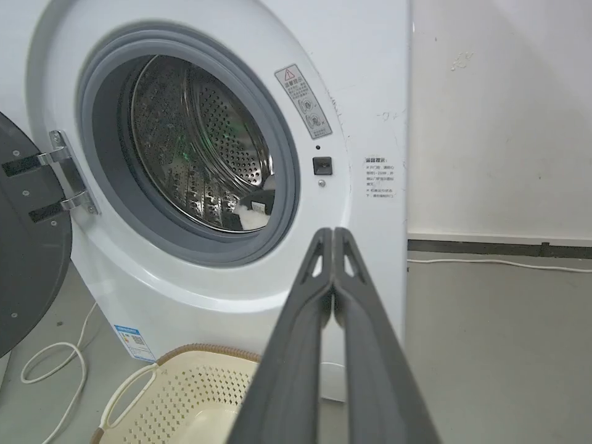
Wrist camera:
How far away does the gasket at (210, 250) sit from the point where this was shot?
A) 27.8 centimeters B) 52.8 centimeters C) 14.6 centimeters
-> B)
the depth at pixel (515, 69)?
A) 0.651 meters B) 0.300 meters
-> A)
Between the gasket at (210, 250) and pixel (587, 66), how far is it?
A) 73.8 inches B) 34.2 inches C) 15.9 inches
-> B)
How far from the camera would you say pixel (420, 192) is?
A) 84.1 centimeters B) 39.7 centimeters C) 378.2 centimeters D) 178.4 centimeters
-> A)
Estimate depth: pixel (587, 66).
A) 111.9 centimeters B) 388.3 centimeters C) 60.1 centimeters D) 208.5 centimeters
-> C)
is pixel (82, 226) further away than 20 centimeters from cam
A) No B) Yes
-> B)
